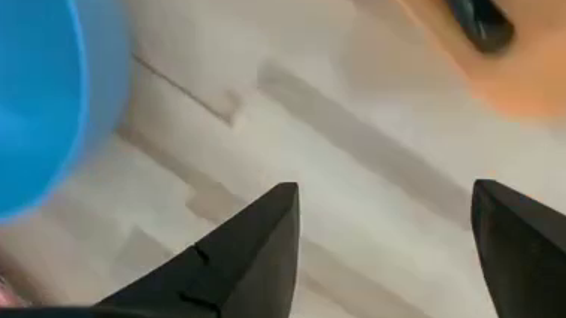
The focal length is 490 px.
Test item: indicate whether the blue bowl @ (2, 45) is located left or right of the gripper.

That's left.

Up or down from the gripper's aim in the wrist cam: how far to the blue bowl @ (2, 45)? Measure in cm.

0.5 cm up relative to the gripper axis.

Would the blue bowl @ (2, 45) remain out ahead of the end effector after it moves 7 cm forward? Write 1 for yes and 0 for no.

1

